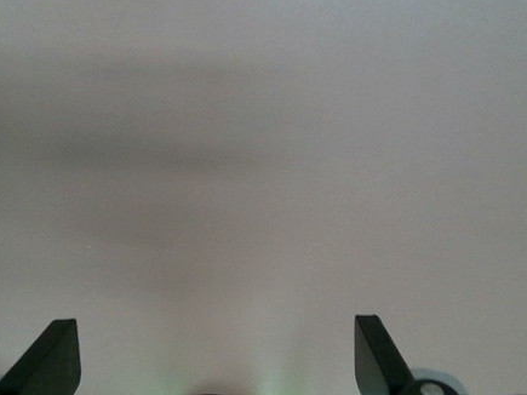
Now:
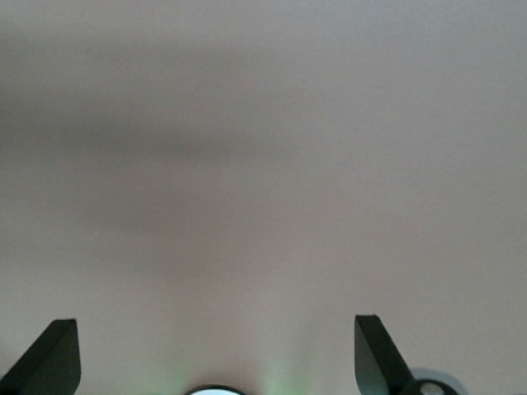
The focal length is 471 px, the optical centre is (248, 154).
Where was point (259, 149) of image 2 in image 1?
[246, 158]
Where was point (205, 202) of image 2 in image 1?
[195, 212]
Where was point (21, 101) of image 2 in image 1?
[12, 117]
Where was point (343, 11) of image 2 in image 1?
[322, 21]
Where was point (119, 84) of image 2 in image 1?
[107, 98]
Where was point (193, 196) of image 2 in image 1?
[183, 206]
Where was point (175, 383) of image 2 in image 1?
[171, 394]
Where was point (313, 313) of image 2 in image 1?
[305, 319]
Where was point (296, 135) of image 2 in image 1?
[281, 143]
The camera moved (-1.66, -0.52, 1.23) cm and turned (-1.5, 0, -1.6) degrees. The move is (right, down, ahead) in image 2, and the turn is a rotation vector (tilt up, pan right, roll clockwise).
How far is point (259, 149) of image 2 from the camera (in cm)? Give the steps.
Match in image 1: (246, 158)
Lens distortion: small
Corrected for the turn = (246, 158) rotated by (1.5, 0, 1.6) degrees = (246, 146)
Parallax in x = 246 - 259 = -13 px
Pixels from centre = 246 - 248 = -2 px
Depth = (focal length * move right - pixels from centre * move ahead) / parallax = (471 * (-1.66) - (-2) * 1.23) / (-13) = (-781.86 - (-2.46)) / (-13) = -779.4 / (-13) = 60.0 cm
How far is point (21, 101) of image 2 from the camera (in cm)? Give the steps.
Match in image 1: (12, 117)
Lens distortion: small
Corrected for the turn = (12, 117) rotated by (1.5, 0, 1.6) degrees = (13, 98)
Parallax in x = 13 - 21 = -8 px, too small to triangulate
Depth by eye ≈ 59.4 cm
